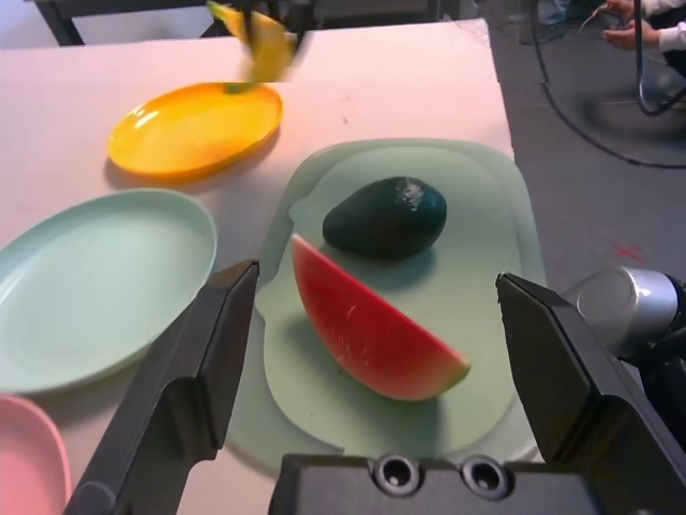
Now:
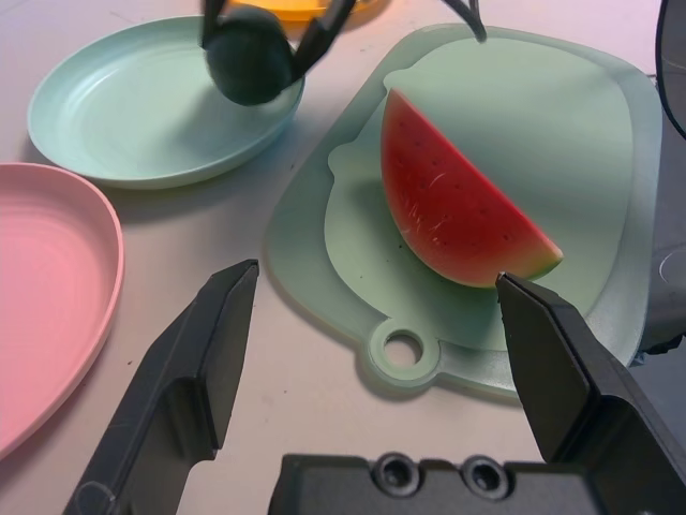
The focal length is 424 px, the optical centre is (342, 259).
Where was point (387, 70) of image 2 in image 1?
[290, 202]
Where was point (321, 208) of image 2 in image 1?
[258, 354]
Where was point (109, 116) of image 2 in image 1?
[32, 313]
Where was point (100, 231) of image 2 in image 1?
[39, 444]
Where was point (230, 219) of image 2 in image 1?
hidden
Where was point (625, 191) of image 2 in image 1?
[519, 262]
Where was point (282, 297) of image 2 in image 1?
[240, 458]
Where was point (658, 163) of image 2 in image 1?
[537, 229]
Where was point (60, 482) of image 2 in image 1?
out of view
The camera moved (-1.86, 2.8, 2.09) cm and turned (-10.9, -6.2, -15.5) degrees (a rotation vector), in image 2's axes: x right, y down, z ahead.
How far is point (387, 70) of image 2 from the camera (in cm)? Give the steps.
Match in image 1: (290, 202)
Lens distortion: small
With the camera's turn undone = (290, 202) rotated by (10.9, 6.2, 15.5) degrees = (363, 112)
Parallax in y = 112 − 70 = 42 px
Pixels from centre = 112 − 259 = -147 px
Depth = (focal length × move down − pixels from centre × move ahead) ÷ parallax = (424 × 2.8 − (-147) × 2.09) ÷ 42 = (1187.2 − (-307.23)) ÷ 42 = 1494.43 ÷ 42 = 35.6 cm
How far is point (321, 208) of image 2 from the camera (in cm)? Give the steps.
Match in image 1: (258, 354)
Lens distortion: small
With the camera's turn undone = (258, 354) rotated by (10.9, 6.2, 15.5) degrees = (295, 253)
Parallax in y = 253 − 208 = 45 px
Pixels from centre = 253 − 259 = -6 px
Depth = (focal length × move down − pixels from centre × move ahead) ÷ parallax = (424 × 2.8 − (-6) × 2.09) ÷ 45 = (1187.2 − (-12.54)) ÷ 45 = 1199.74 ÷ 45 = 26.7 cm
